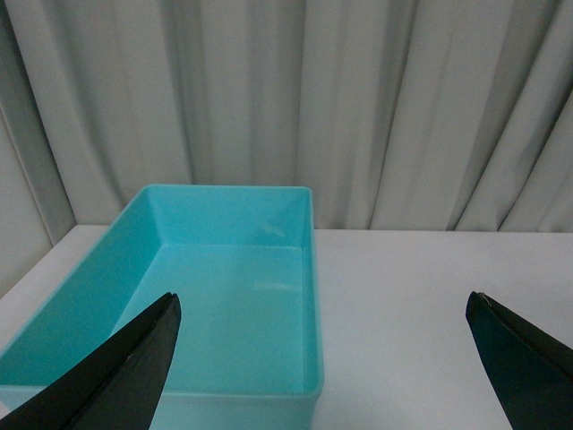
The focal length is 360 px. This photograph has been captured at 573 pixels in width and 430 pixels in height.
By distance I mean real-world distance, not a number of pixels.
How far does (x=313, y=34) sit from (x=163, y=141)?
0.249m

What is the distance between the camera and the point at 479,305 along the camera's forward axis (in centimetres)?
9.6

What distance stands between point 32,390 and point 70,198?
41.2cm

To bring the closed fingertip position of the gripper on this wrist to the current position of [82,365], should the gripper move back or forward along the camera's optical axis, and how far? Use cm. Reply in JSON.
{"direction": "back", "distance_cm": 3.1}

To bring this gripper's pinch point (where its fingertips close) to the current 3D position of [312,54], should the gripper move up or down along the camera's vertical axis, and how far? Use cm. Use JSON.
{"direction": "up", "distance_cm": 22.8}

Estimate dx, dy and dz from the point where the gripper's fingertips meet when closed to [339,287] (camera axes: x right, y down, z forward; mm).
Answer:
(64, 70, 387)

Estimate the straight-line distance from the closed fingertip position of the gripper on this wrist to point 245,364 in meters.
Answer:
0.307

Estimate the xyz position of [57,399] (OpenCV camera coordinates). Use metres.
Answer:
(-0.040, 0.032, 0.062)

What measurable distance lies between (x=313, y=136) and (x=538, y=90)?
0.300 metres

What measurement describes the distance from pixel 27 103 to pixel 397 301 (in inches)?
22.35

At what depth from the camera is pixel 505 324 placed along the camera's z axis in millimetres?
85

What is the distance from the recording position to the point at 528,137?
0.509 m

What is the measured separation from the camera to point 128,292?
0.453m

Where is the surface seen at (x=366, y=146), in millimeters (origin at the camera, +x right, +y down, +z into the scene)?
(117, -107, 520)

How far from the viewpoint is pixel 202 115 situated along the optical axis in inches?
19.83

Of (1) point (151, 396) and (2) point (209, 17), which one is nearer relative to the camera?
(1) point (151, 396)

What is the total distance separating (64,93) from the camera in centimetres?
46.8

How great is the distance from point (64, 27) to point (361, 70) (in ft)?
1.222

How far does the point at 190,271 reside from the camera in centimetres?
50.6

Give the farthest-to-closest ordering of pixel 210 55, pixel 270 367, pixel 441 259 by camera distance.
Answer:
1. pixel 441 259
2. pixel 210 55
3. pixel 270 367

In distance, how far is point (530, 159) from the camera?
1.767ft

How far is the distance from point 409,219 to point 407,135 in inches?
6.19

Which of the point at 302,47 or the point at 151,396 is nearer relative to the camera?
the point at 151,396

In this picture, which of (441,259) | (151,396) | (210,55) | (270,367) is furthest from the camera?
(441,259)

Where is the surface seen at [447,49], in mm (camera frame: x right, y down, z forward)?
(196, -208, 432)

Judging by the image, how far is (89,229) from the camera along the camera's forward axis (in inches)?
23.71

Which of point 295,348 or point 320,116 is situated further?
point 320,116
